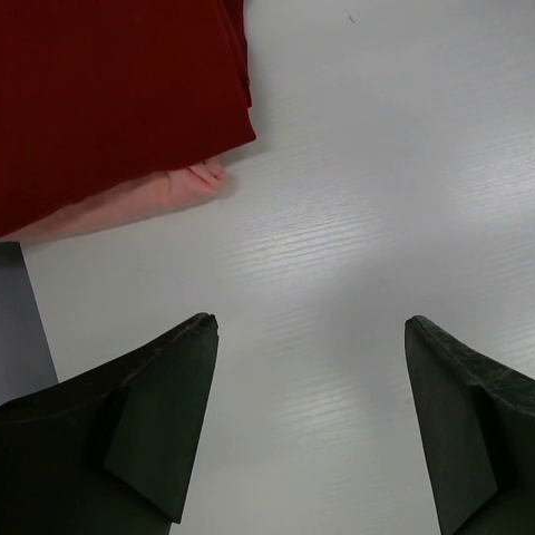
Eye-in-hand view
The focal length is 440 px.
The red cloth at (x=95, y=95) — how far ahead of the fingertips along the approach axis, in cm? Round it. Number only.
16

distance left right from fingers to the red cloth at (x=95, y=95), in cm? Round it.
13 left

